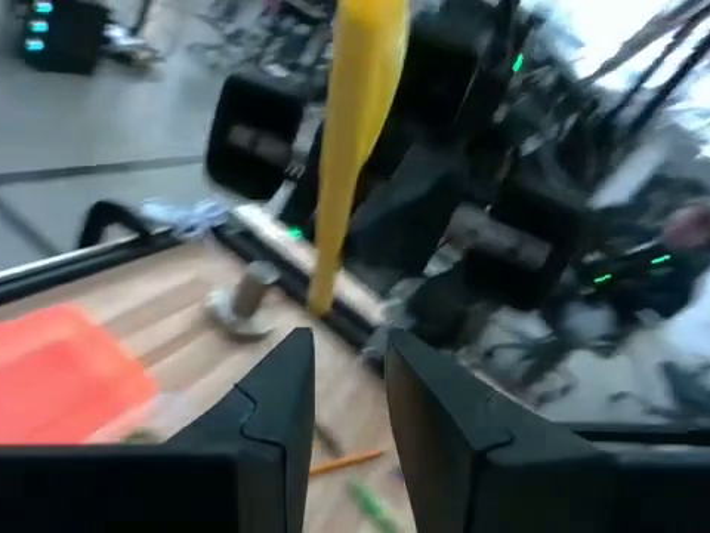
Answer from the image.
1. Could you tell me how far apart the spot at [45, 45] and the silver bell at [243, 296] really are?
3.32 m
2. Report the point-to-point distance between the spot at [348, 154] and the spot at [83, 49].
3.87 m
3. Roughly how far is the spot at [521, 255] from the spot at [172, 122] in the actual scene?
3.71 m
4. How far is the silver bell at [243, 296] from where the picture was taken?
0.60 m
5. Depth order question: does the spot at [172, 122] come after the spot at [45, 45] going away from the camera?
yes
6. How far from the camera would you say the spot at [521, 255] is?
0.24 m
7. Would you say the spot at [70, 324] is behind the spot at [37, 83], depth-wise, from the camera's view?
no
